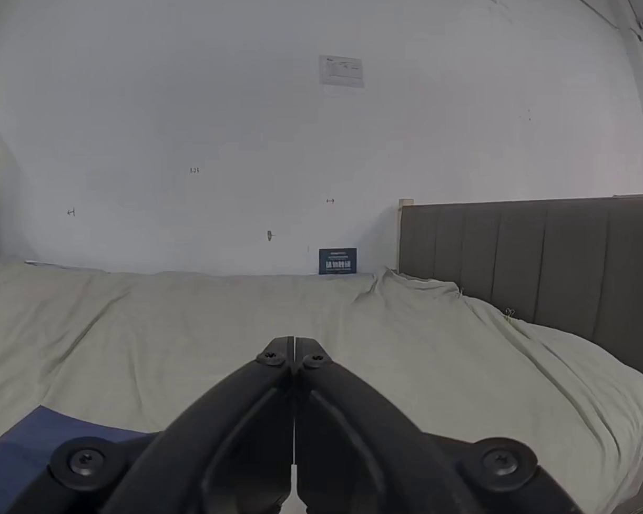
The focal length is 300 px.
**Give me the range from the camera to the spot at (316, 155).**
50.1 in

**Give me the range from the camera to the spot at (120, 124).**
41.7 in

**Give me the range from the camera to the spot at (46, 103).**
36.7 in

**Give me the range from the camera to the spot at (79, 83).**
38.0 in

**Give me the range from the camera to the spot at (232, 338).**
24.0 in

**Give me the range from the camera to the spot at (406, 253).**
48.5 in

